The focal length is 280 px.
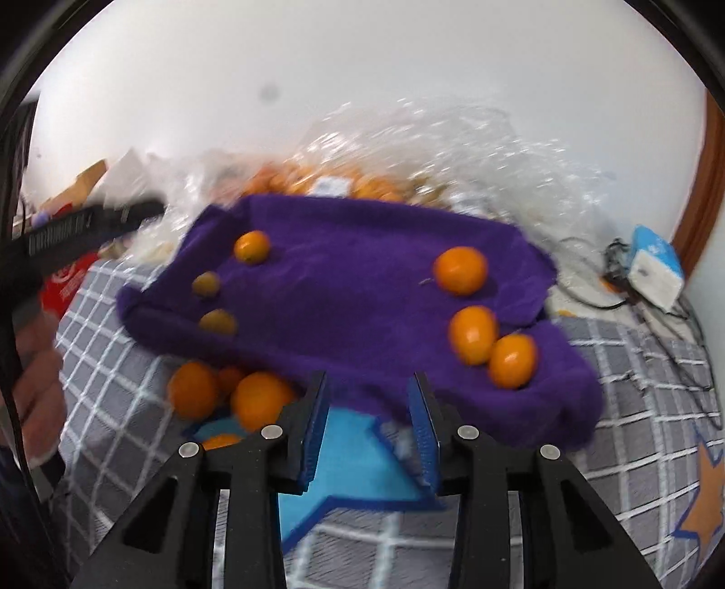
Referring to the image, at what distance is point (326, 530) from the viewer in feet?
0.378

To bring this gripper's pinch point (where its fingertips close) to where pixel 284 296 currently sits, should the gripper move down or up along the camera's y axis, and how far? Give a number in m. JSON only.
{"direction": "up", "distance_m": 0.046}

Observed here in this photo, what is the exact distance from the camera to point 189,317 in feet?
0.686

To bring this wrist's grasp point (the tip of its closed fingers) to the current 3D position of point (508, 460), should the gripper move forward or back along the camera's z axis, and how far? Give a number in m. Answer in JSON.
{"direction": "back", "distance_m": 0.063}

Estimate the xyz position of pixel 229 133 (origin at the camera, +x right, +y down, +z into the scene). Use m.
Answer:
(-0.264, -0.332, 0.406)

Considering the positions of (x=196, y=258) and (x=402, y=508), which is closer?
(x=402, y=508)

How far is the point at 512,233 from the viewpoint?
25.2cm

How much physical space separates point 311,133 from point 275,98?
12.3 centimetres

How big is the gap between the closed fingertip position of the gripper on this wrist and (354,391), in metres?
0.023

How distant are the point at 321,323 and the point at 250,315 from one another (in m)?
0.060

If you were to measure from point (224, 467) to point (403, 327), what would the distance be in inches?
6.41

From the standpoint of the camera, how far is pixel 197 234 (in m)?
0.248

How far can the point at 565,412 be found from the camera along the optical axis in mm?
125

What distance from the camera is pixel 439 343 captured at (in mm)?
195

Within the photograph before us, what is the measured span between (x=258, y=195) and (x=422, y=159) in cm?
21.7

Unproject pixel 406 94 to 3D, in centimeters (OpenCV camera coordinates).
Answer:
(5.4, -30.4, 30.9)

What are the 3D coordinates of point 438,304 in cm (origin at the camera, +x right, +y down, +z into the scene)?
(5.7, -0.4, 22.2)

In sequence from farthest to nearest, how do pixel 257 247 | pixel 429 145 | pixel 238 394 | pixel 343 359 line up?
pixel 429 145 → pixel 257 247 → pixel 343 359 → pixel 238 394

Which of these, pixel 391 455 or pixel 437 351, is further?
pixel 437 351

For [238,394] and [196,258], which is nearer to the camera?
[238,394]

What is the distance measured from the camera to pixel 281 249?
276mm

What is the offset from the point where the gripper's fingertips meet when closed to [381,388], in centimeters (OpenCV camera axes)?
(0.6, 0.5, 1.3)

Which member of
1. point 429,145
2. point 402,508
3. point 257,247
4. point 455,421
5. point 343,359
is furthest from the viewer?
point 429,145

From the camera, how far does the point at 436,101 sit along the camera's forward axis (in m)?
0.303

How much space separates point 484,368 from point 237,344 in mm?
160

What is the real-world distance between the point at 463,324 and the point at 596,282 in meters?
0.233

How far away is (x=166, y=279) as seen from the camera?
0.206m
